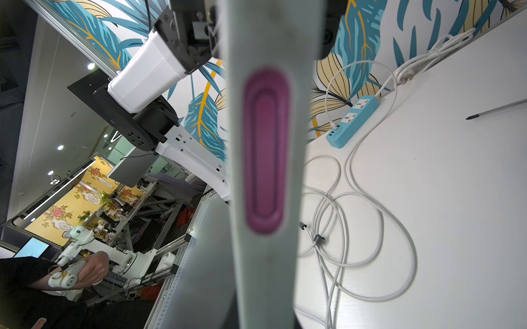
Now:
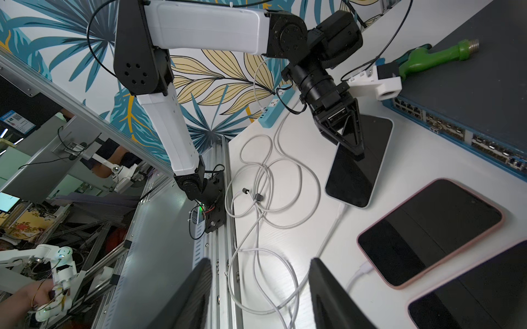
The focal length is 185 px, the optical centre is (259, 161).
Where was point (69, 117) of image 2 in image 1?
hidden
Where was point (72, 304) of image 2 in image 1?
[144, 276]
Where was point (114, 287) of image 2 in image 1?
[173, 276]
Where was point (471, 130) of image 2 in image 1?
out of view
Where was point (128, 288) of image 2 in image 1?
[183, 282]
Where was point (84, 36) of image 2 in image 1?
hidden
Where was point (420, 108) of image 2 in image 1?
out of view
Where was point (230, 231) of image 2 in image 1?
hidden
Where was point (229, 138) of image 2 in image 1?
hidden
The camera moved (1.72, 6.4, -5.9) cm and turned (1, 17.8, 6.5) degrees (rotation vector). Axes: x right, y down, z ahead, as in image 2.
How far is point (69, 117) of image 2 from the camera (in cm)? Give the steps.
Match in image 1: hidden, so can't triangulate
Depth ≈ 74.5 cm
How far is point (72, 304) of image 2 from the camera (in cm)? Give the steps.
Match in image 1: (144, 276)
Lens distortion: small, but non-square pixels can throw off triangulation
Depth ≈ 71.4 cm
